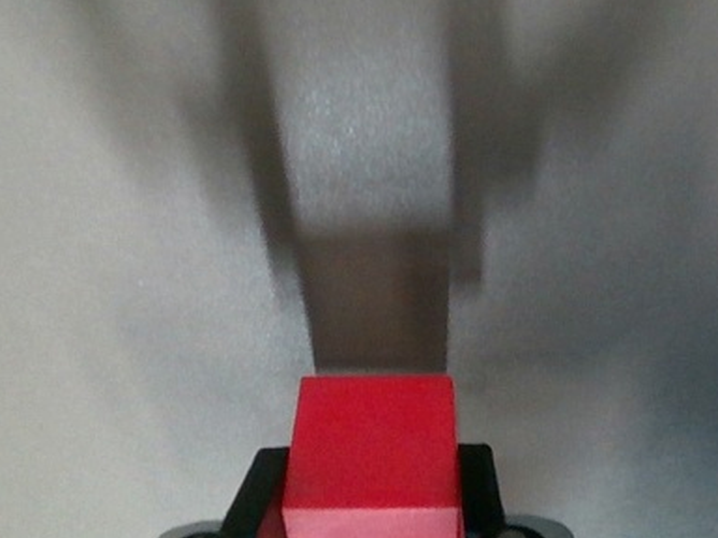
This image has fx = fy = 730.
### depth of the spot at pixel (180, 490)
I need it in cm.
22.8cm

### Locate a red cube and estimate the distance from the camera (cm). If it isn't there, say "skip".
(371, 486), 14.7cm

